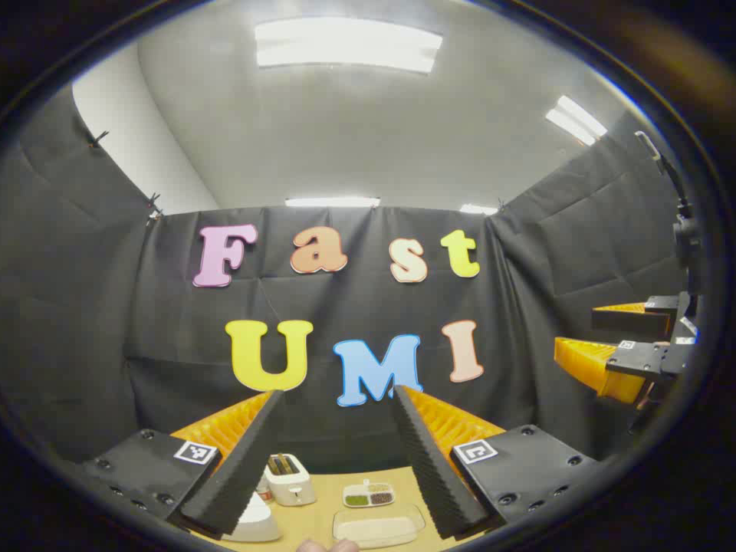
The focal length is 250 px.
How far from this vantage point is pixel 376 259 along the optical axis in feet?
3.661

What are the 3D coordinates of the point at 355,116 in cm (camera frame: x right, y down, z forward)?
(-7.1, -183.0, 198.9)

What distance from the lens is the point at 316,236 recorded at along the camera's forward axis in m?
1.135

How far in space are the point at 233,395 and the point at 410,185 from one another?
124.03 inches

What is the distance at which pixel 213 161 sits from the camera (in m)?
2.192

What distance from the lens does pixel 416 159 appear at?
2591 mm

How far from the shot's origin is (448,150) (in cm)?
240.8

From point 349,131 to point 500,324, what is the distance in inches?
95.34

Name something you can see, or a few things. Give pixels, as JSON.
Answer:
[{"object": "white toaster", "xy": [289, 480]}, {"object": "wooden table", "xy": [320, 517]}]

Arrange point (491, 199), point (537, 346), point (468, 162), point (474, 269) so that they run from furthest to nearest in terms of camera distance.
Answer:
point (491, 199)
point (468, 162)
point (474, 269)
point (537, 346)

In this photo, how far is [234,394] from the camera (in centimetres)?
76.0

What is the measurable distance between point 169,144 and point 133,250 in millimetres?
1923

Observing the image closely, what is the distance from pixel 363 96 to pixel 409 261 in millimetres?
1981

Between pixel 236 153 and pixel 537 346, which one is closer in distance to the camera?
pixel 537 346

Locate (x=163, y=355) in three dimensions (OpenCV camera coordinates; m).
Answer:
(-0.860, 0.390, 0.720)

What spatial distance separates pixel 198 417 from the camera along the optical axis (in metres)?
0.658

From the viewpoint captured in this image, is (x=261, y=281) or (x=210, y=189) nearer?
(x=261, y=281)

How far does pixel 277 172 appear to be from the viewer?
2.591m
